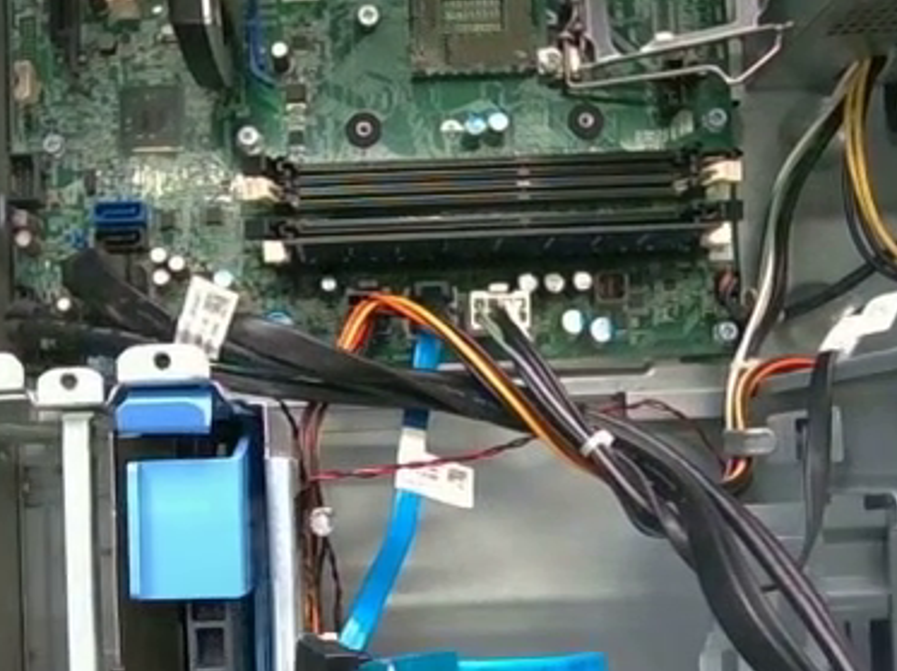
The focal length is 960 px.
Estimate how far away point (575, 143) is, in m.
0.320
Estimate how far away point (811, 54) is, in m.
0.302
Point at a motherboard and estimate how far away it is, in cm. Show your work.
Location: (294, 92)
Edge pixels: (13, 113), (732, 113)
Size in the image = 732 − 13 = 719 px
True size ≈ 24.2 cm
Depth = focal length × true size / size in the image = 960 × 24.2 / 719 = 32.3 cm
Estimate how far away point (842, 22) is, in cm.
28.3
